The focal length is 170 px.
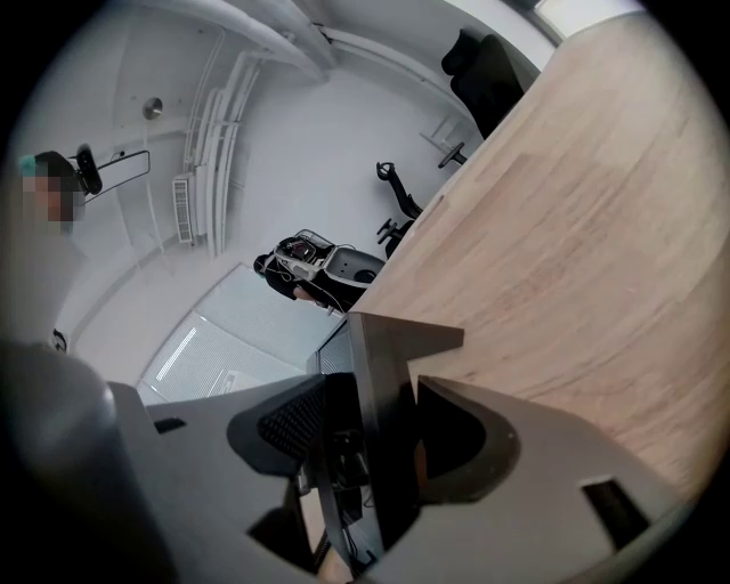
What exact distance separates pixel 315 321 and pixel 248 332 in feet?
3.31

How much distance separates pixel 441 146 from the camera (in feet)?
4.39

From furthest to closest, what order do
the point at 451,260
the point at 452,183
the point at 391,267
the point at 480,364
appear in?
the point at 391,267, the point at 452,183, the point at 451,260, the point at 480,364

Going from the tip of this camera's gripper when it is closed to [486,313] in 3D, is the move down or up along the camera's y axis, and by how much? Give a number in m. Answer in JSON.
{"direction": "up", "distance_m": 0.035}

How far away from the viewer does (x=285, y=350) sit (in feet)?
7.09

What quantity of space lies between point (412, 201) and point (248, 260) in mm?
2621

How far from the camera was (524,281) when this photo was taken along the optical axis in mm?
104

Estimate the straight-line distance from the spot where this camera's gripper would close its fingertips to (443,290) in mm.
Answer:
147

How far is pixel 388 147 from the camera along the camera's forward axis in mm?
1480

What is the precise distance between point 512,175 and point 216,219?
2936mm

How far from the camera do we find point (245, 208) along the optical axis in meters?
2.09

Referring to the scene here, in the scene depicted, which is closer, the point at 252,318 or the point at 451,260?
the point at 451,260

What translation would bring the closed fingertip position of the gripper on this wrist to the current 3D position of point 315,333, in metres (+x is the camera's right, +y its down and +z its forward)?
(-0.792, 0.589, 2.442)

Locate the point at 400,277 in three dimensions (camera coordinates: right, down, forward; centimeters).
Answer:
(6.9, -2.9, 35.4)

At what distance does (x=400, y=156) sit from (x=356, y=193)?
2.069ft

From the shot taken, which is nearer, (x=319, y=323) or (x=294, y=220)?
(x=294, y=220)

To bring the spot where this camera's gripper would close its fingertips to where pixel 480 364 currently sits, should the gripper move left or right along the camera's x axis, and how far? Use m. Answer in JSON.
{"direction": "right", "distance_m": 0.091}

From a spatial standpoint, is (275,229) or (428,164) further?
(275,229)

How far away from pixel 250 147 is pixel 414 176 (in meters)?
2.10

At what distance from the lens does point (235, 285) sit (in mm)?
2210

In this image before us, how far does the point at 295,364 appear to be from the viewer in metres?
2.14

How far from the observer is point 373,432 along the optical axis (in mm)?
73

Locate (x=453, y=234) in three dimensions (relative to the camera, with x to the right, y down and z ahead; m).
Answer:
(0.128, -0.086, 0.235)

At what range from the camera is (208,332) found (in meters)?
1.68

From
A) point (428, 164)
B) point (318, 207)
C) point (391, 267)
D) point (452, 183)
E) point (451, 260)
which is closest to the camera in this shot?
point (451, 260)

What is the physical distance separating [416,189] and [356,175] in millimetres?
689

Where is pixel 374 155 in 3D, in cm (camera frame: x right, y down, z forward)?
(7.5, -144.3, 155.3)
